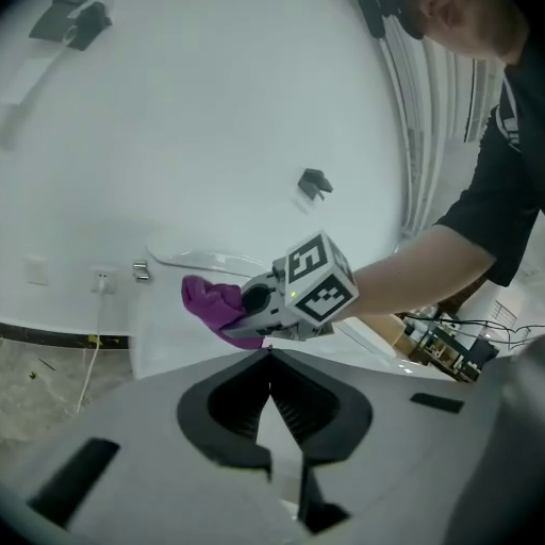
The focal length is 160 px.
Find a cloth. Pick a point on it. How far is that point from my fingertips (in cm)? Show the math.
Where the fingertips would meet: pixel (278, 345), depth ≈ 11.0 cm
Cloth: pixel (216, 303), depth ≈ 20.0 cm
Ahead = object depth − fingertip depth = 20.0 − 11.0 = 9.0 cm
Right of the fingertips ≈ -7.4 cm
Down from the fingertips ≈ -1.1 cm
Total distance = √(ahead² + right² + down²) = √(9.0² + (-7.4)² + (-1.1)²) = 11.7 cm
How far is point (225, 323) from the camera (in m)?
0.219
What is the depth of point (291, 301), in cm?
16.5
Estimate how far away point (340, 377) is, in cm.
6.8
